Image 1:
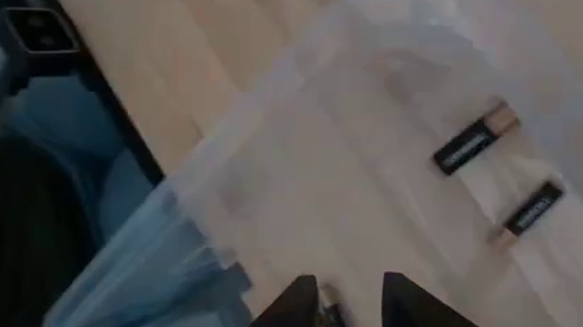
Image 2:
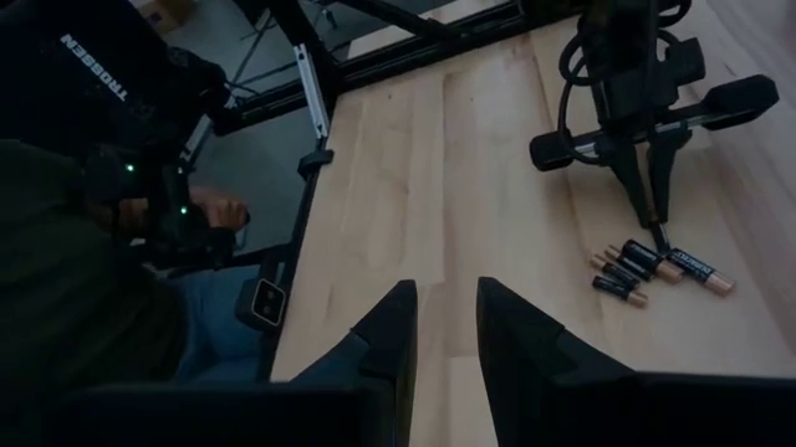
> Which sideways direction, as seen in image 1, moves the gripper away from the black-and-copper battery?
left
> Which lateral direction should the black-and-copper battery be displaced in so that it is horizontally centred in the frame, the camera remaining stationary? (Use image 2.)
left
